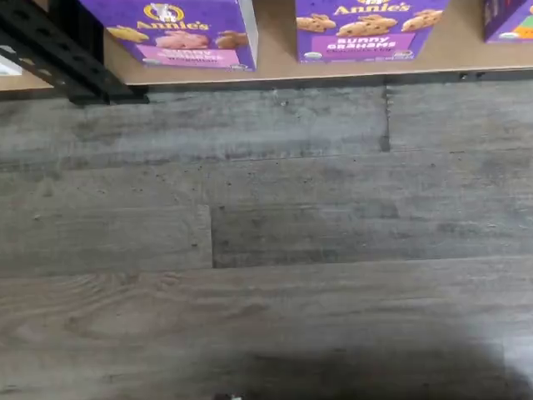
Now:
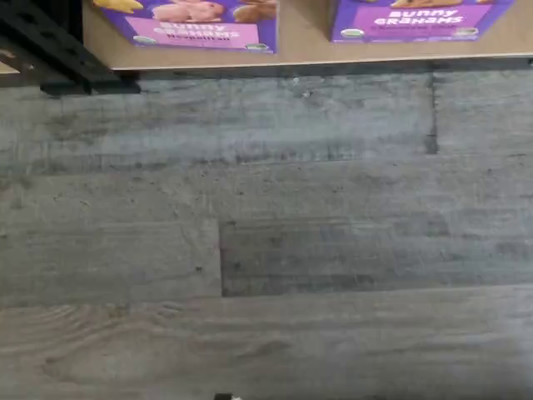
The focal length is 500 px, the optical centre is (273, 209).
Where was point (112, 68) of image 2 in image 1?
[126, 84]
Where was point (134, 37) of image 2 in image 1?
[143, 60]
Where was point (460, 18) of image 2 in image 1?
[394, 43]
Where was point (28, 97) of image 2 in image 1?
[59, 107]
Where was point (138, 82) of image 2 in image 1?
[147, 95]
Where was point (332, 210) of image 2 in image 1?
[303, 197]
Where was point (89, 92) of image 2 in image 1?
[108, 103]
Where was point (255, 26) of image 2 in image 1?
[234, 51]
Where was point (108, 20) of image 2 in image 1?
[123, 47]
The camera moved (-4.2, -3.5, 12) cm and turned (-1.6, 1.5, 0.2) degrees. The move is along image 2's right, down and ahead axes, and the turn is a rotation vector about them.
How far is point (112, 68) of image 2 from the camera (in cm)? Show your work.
In image 1: (126, 84)
Lens distortion: small
With the camera's turn undone = (126, 84) rotated by (1.6, -1.5, -0.2) degrees = (110, 69)
Shift in x = 110 − 112 = -2 px, too small to triangulate
Depth by eye ≈ 48.7 cm
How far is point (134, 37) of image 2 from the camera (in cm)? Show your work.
In image 1: (143, 60)
Lens distortion: small
With the camera's turn undone = (143, 60) rotated by (1.6, -1.5, -0.2) degrees = (127, 44)
Shift in x = 127 − 134 = -7 px, too small to triangulate
Depth by eye ≈ 45.3 cm
